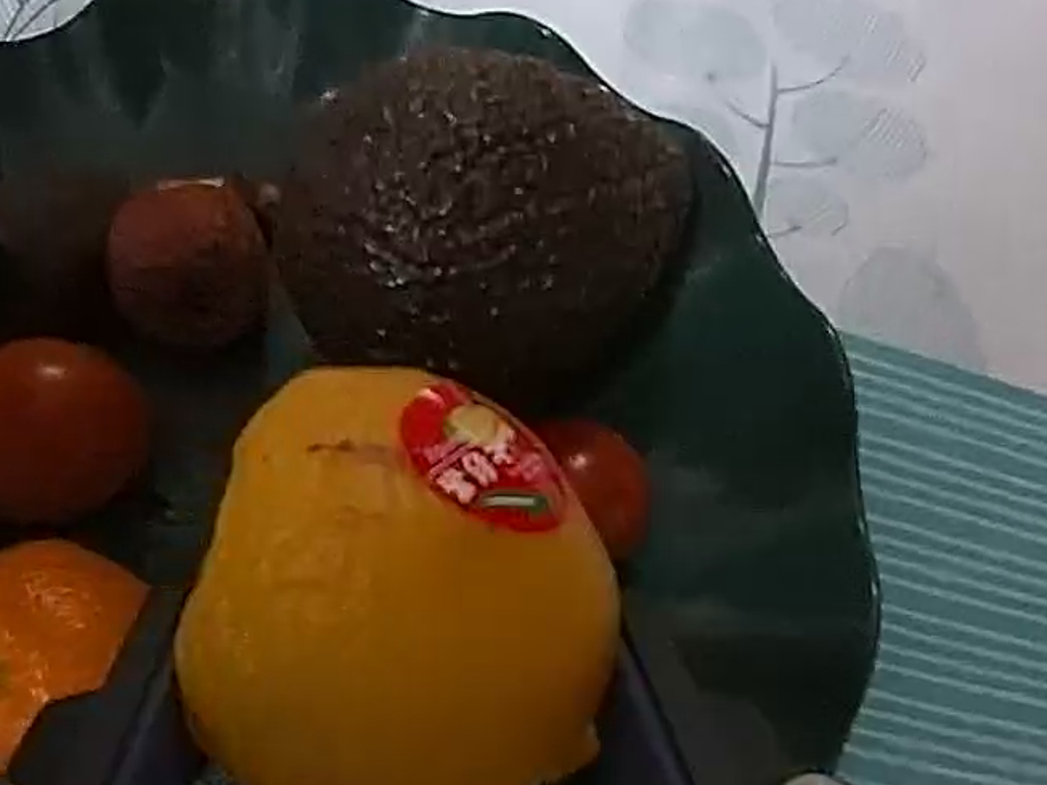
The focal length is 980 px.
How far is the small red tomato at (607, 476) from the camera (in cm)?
15.9
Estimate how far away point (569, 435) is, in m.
0.157
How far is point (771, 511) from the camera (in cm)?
15.5
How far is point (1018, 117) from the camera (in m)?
0.212
